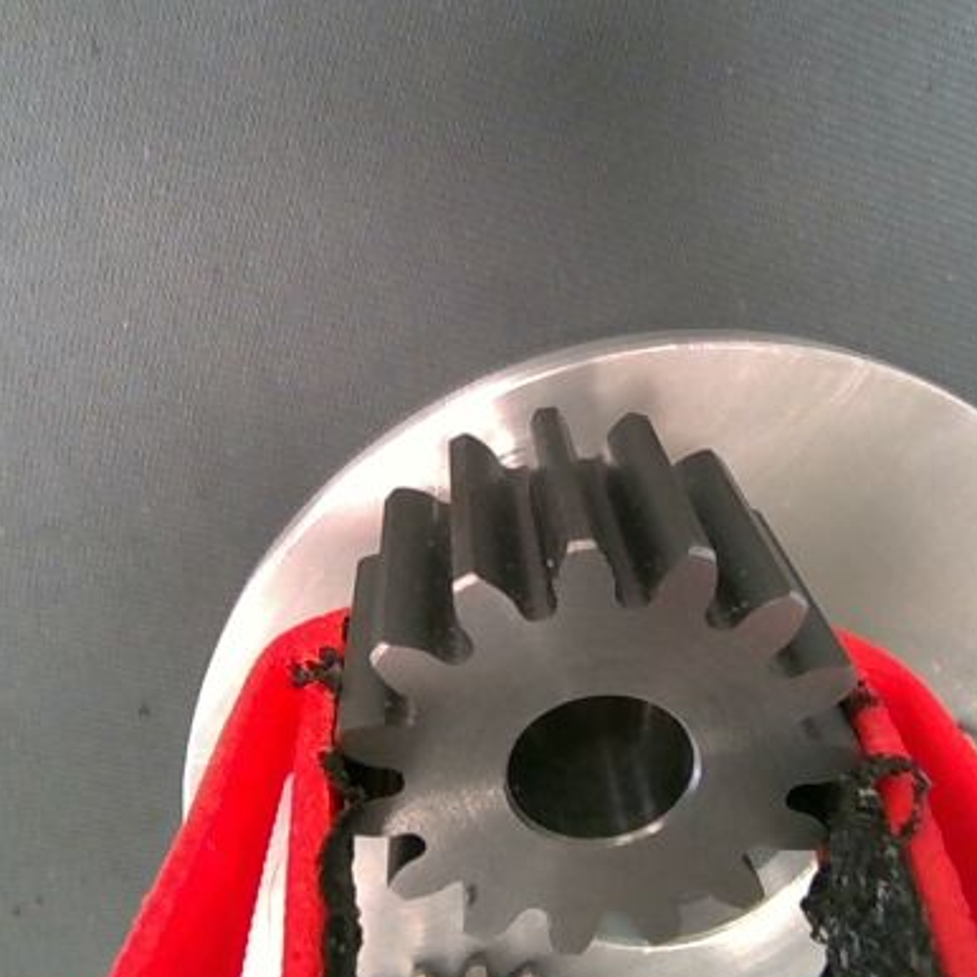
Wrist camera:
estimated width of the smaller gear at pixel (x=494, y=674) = 3.8 centimetres
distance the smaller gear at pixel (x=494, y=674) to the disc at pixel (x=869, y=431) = 7.2 centimetres
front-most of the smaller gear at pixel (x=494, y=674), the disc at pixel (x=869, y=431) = the smaller gear
